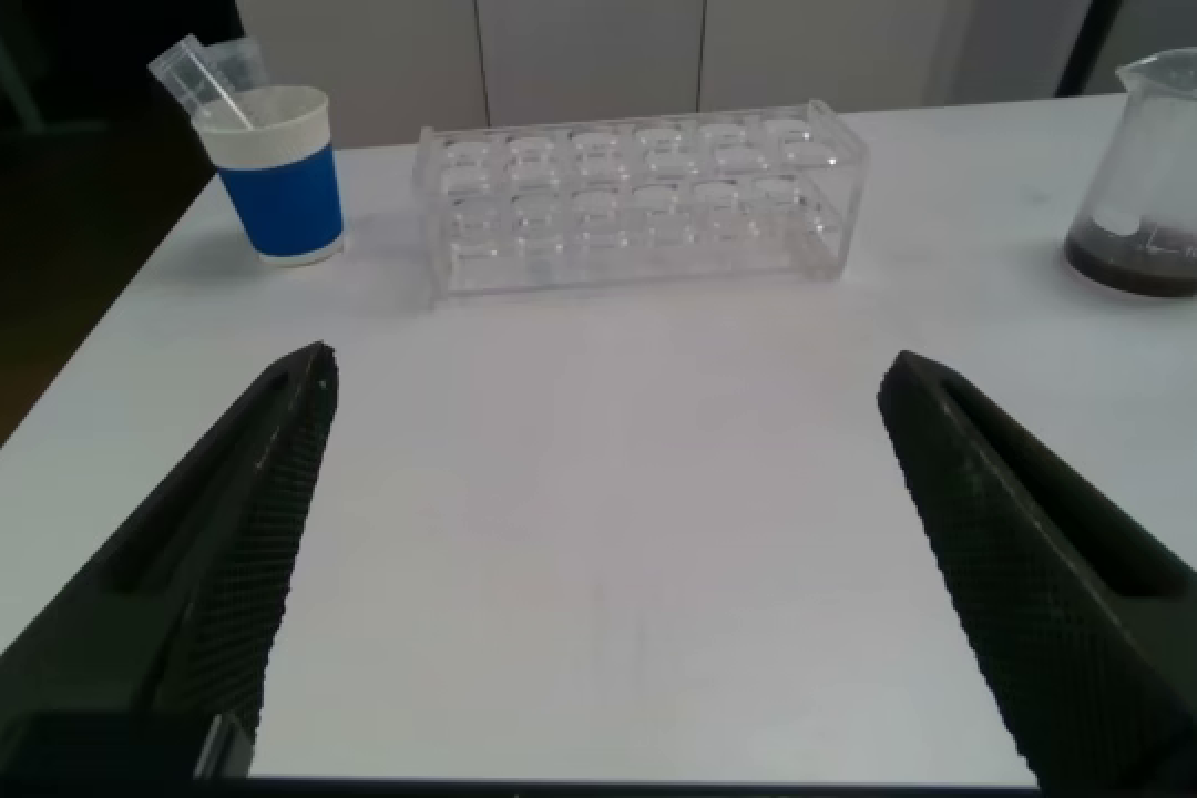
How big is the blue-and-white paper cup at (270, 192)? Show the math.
True size ≈ 10.5 cm
Edges: (257, 90), (279, 262)
Size in the image = √((279 - 257)² + (262 - 90)²) = 173 px
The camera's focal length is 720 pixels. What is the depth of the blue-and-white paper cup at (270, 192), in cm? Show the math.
Distance from the camera = focal length · true size / size in the image = 720 · 10.5 / 173 = 43.7 cm
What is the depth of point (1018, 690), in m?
0.082
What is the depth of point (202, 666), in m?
0.073
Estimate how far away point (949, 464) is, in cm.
9.7
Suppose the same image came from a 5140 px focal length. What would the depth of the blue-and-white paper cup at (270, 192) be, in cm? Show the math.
Distance from the camera = focal length · true size / size in the image = 5140 · 10.5 / 173 = 312.0 cm
